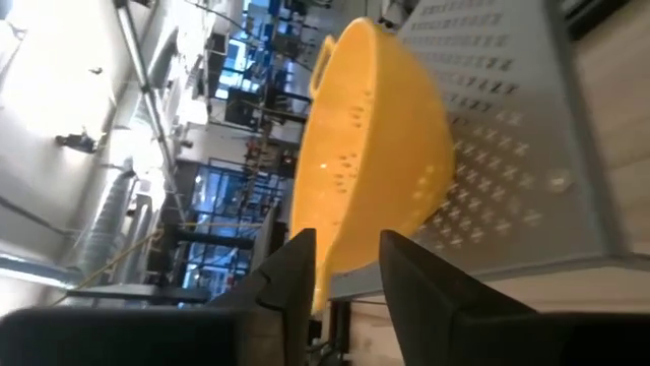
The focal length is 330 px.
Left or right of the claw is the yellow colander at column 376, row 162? right
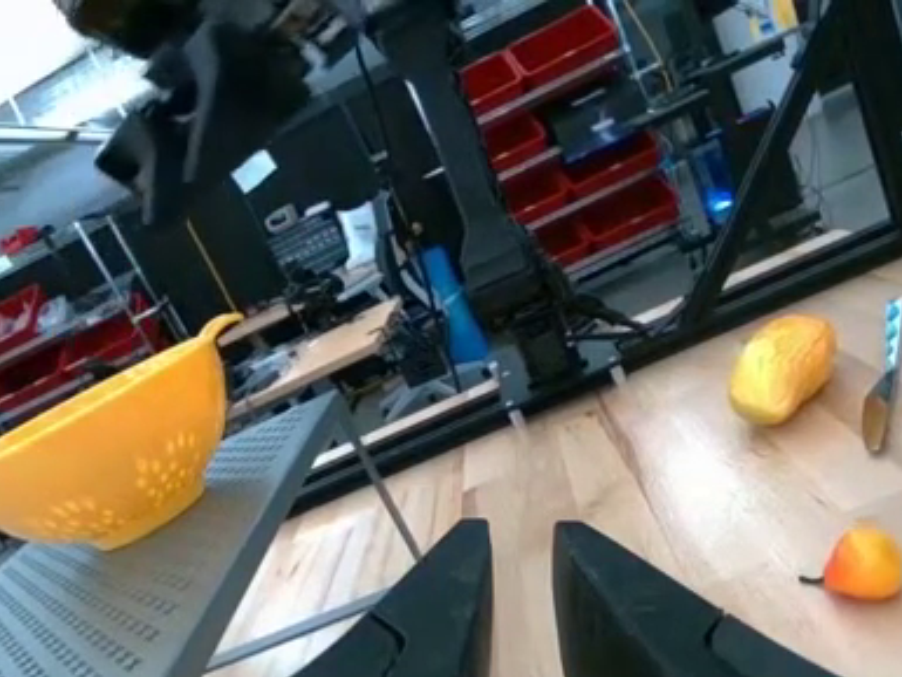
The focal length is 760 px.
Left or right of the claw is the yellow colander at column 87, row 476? left
